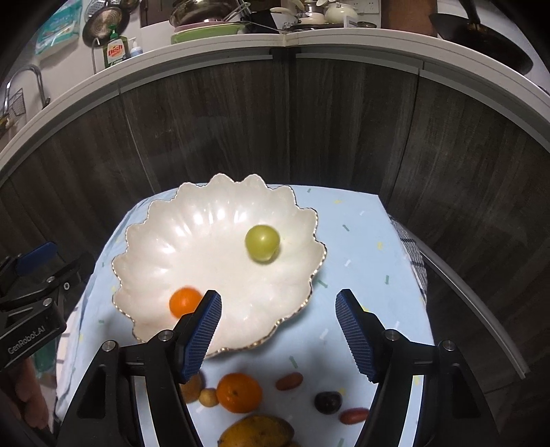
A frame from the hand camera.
How far is point [204, 382] from where the picture was taken (inches)? Answer: It's roughly 8 in from the lens.
Point [233, 253] and point [215, 360]: which one is nearer to the camera? Answer: The closer one is point [215, 360].
What's the camera's distance to point [240, 314] (inches)? Answer: Looks like 10 in.
Measure point [365, 357] to point [403, 279], straight line. I need it in inches. Answer: ~9 in
farther from camera: point [403, 279] than point [295, 310]? Write 1 for yes and 0 for no. Answer: 1
